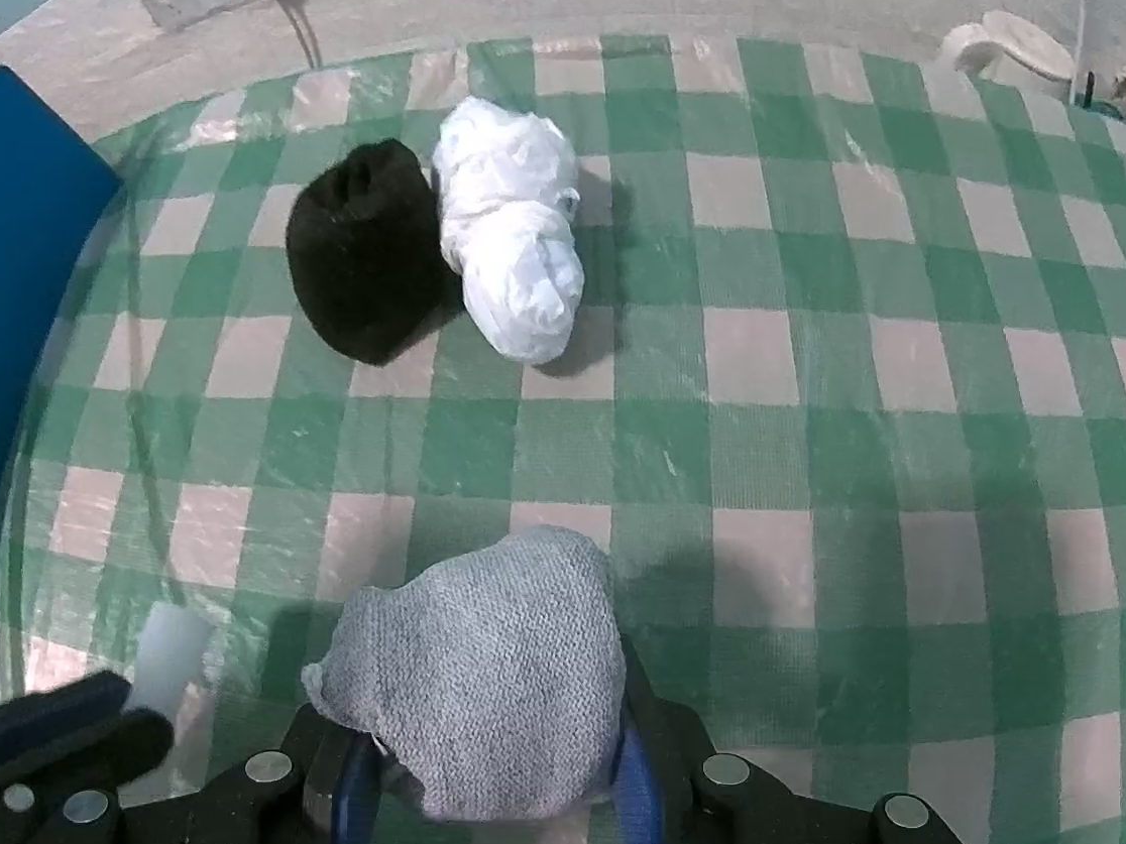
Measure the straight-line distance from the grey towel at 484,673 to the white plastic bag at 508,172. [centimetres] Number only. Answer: 14.9
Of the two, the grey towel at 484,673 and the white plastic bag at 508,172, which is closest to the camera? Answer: grey towel
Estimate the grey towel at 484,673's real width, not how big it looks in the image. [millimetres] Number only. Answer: 38
